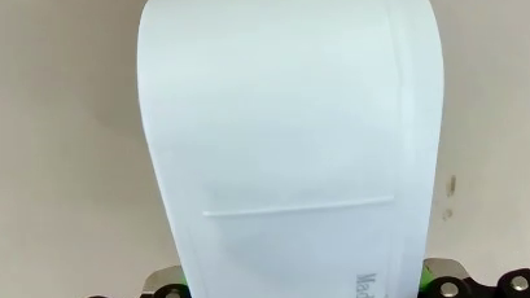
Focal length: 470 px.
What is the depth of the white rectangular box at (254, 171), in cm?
7.9
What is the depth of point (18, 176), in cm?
16.0
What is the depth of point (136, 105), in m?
0.148
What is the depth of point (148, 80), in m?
0.069
